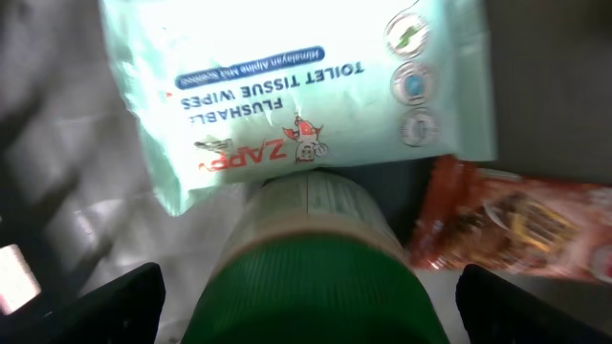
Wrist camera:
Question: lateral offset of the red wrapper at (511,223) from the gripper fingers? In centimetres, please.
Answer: Right: 8.4cm.

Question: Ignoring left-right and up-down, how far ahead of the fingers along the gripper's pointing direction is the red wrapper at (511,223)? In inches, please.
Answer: 1.3in.

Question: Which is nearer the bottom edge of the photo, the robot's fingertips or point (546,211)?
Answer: The robot's fingertips.

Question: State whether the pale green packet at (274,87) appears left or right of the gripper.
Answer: Left.

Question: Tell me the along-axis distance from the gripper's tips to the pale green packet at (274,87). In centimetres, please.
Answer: 3.4cm.

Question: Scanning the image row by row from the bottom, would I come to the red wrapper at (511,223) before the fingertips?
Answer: No.

